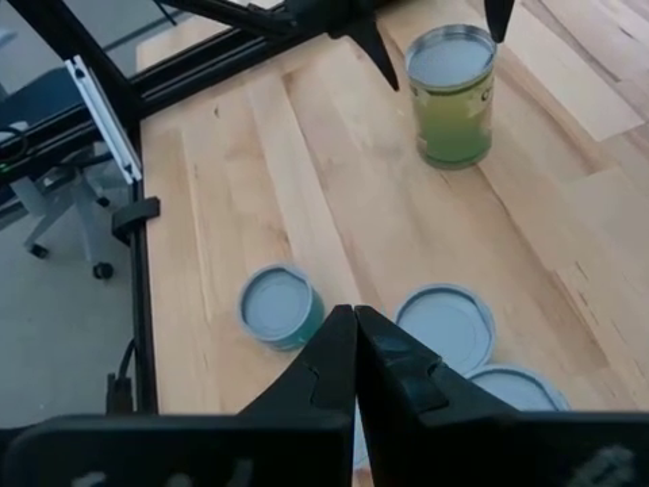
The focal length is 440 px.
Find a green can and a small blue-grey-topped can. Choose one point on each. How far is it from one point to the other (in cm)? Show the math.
Green can: at (452, 53), depth ≈ 32.5 cm
Small blue-grey-topped can: at (281, 310), depth ≈ 35.0 cm
Offset across the image ≈ 23.3 cm
Depth offset = 35.0 − 32.5 = 2.5 cm
Straight-line distance = √(offset across the image² + depth offset²) = √(23.3² + 2.5²) = 23.4 cm
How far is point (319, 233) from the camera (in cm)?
40.9
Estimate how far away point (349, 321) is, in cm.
9.3
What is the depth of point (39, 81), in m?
1.66
